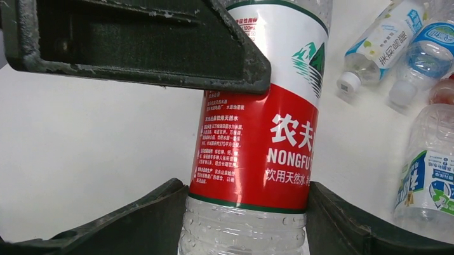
**Suppose the image is rotated so its right edge becomes the top edge. Would the bottle at (242,239) be below or above the white cap at (348,82)?**
below

**Pushing the white cap at (348,82) rightward: does that bring it nearer the image centre?**
no

**In pixel coordinates where y counts downward from the top row, which of the bottle at (242,239) or the white cap at (348,82) has the larger y value?**
the bottle

**Were the two exactly the same model, which would appear bigger in this gripper's view, the bottle at (242,239) or the white cap at (348,82)?**
the bottle

